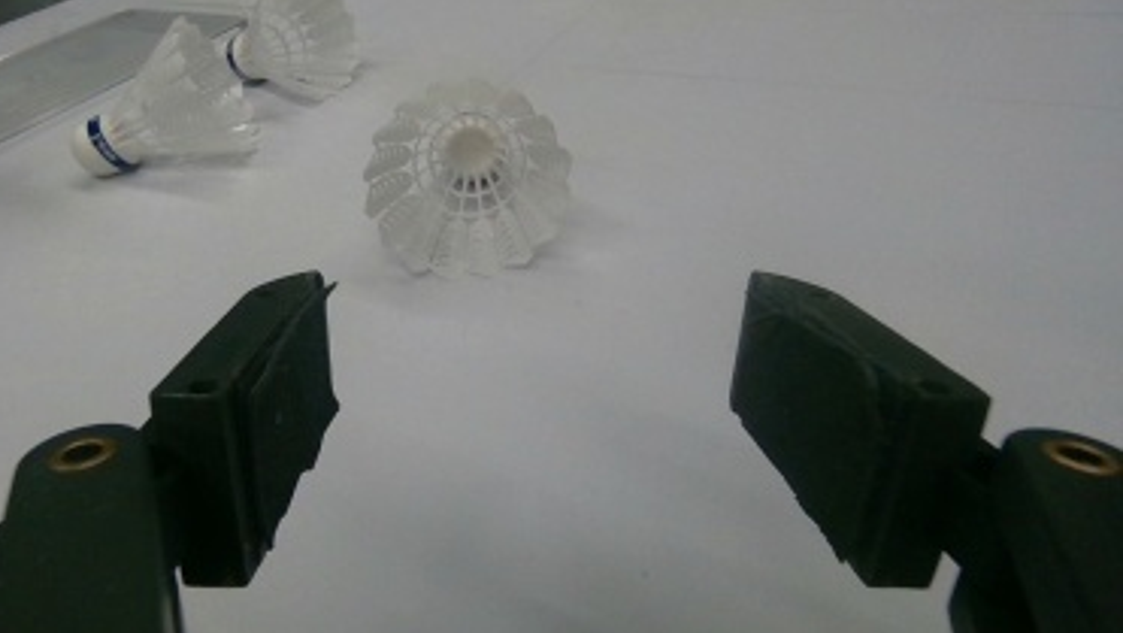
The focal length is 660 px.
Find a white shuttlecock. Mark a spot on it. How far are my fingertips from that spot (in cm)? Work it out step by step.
Where the fingertips would meet: at (531, 350), depth ≈ 11.2 cm
White shuttlecock: at (470, 165), depth ≈ 21.4 cm
Ahead = object depth - fingertip depth = 21.4 - 11.2 = 10.2 cm
Right of the fingertips ≈ -1.2 cm
Down from the fingertips ≈ -5.3 cm
Total distance = sqrt(ahead^2 + right^2 + down^2) = sqrt(10.2^2 + (-1.2)^2 + (-5.3)^2) = 11.6 cm
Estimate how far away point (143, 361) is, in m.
0.202
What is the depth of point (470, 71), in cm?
35.5
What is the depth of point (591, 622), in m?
0.128
